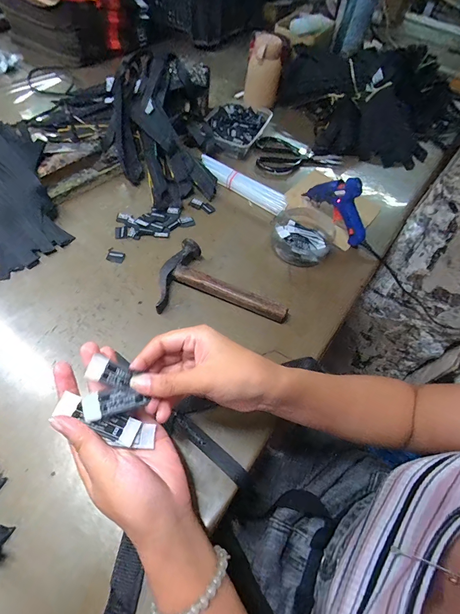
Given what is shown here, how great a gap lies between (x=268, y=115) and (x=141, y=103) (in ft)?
0.904

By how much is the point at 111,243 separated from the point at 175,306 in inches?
6.11

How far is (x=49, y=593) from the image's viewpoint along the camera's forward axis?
0.270 metres

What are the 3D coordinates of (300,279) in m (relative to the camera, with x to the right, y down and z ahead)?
(0.110, -0.043, 0.491)

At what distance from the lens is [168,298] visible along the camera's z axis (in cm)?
44.1

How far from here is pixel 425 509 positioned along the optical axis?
24.2 centimetres

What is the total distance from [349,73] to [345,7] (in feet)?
1.315

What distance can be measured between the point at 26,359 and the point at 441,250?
0.609 m

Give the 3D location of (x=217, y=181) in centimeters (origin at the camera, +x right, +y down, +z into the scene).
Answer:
(-2.3, -23.5, 58.6)

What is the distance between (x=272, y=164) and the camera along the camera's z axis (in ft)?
2.104

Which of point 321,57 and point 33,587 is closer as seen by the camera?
point 33,587

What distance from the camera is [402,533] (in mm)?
241

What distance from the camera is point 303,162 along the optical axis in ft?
2.144

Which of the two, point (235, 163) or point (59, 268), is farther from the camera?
point (235, 163)

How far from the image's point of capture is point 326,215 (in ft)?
1.824

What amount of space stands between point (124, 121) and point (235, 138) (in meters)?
0.219

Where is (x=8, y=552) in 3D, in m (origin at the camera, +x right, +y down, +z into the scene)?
(-0.196, 0.218, 0.278)

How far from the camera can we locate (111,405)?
244mm

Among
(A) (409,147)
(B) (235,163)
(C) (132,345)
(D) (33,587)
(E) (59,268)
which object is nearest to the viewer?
(D) (33,587)

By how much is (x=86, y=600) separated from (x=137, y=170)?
1.936 ft

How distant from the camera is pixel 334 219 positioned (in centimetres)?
54.6

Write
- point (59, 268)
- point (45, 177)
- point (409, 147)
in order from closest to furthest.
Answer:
point (59, 268) < point (45, 177) < point (409, 147)

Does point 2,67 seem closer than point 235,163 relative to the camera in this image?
No
